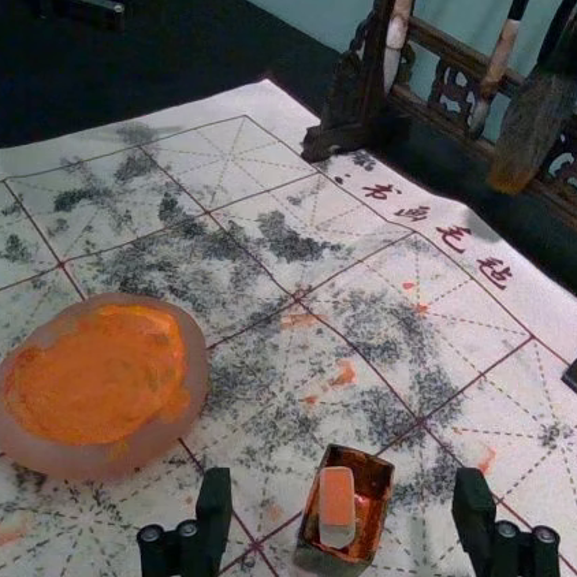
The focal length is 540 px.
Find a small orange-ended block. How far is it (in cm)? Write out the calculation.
Position in the image: (335, 479)
Opposite edges: (337, 466), (337, 547)
Size in the image = 547 - 466 = 81 px
Real size: about 2.3 cm
Distance = focal length * real size / size in the image = 540 * 2.3 / 81 = 15.3 cm
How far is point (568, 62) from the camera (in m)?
0.254
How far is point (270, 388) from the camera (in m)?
0.270
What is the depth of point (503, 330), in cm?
31.1
